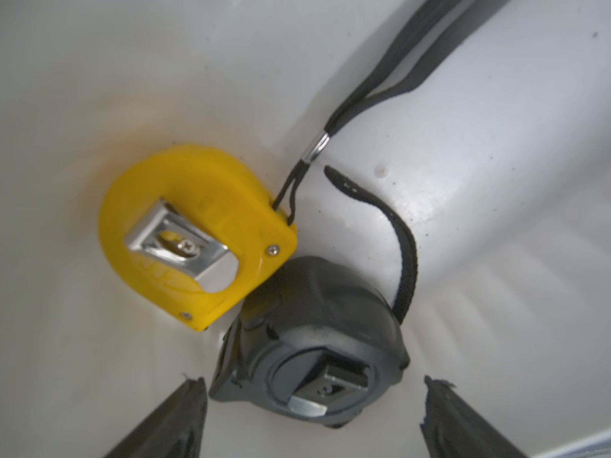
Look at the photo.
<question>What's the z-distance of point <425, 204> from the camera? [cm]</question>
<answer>About 10.2 cm.</answer>
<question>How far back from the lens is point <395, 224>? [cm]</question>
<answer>About 10.5 cm.</answer>
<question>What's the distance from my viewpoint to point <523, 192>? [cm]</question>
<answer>About 10.1 cm.</answer>
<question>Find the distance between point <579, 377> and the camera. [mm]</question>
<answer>About 86 mm.</answer>
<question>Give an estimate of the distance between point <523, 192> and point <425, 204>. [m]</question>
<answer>About 0.038 m.</answer>
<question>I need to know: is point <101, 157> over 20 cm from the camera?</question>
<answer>No.</answer>
